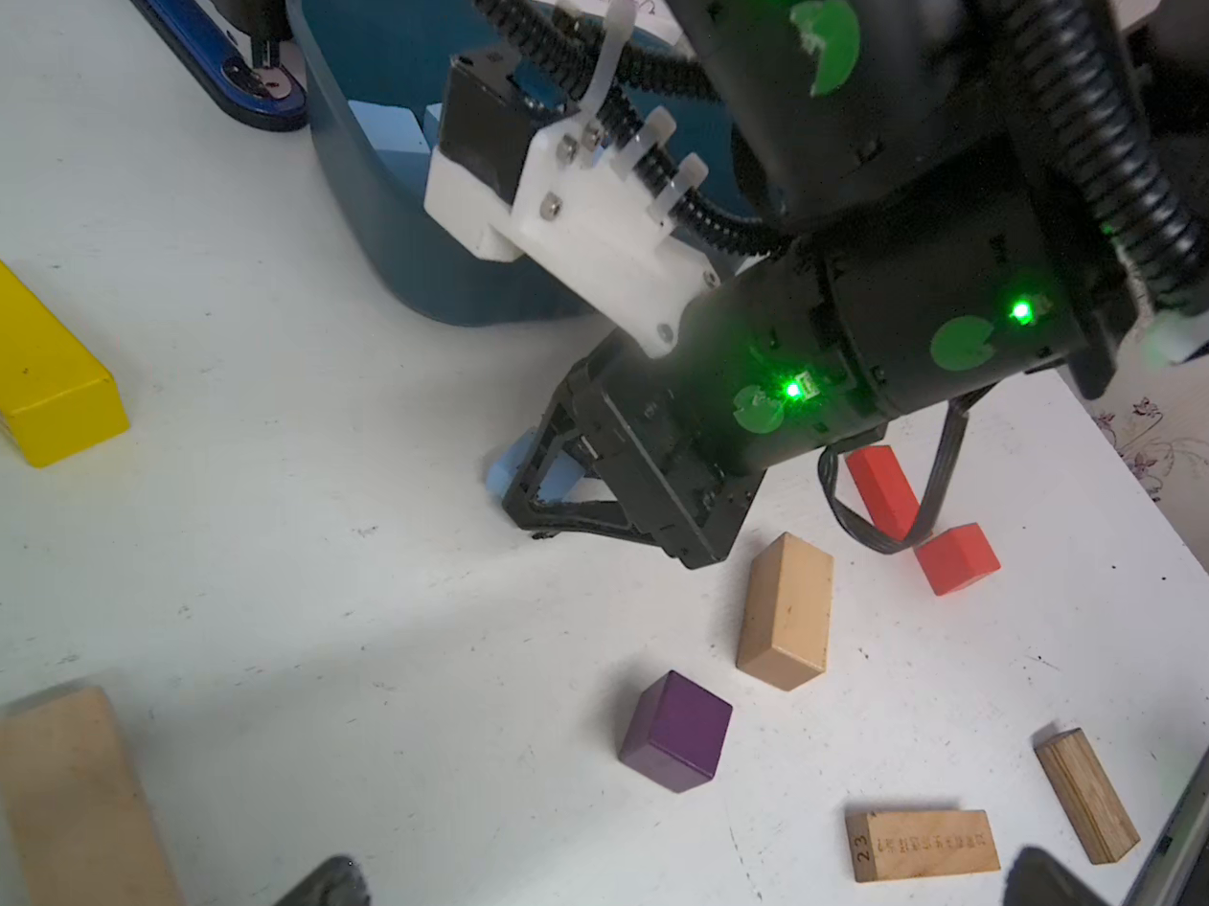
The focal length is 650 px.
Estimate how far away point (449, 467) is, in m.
0.273
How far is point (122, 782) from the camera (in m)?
0.172
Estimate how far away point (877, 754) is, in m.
0.309
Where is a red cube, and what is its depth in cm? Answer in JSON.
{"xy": [959, 558], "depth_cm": 37.0}
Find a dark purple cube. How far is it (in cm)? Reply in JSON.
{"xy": [677, 726], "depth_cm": 23.8}
